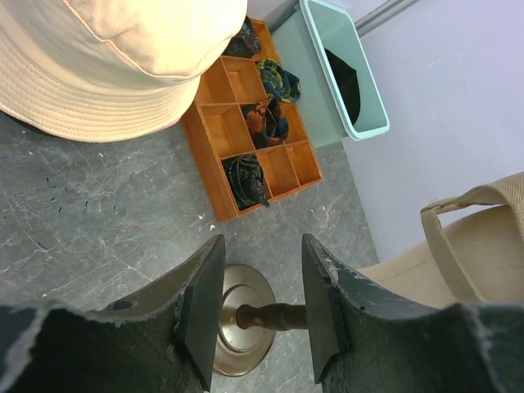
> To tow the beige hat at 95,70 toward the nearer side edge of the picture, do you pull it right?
no
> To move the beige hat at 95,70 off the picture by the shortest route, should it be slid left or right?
left
